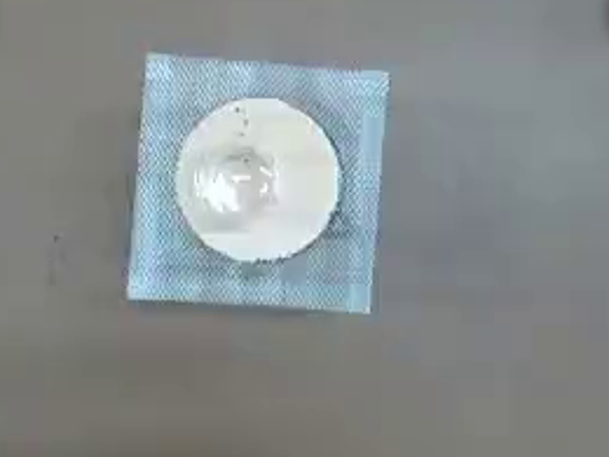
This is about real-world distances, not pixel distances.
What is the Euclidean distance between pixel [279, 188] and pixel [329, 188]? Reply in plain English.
The distance separating pixel [279, 188] and pixel [329, 188] is roughly 26mm.

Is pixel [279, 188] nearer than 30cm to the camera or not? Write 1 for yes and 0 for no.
0

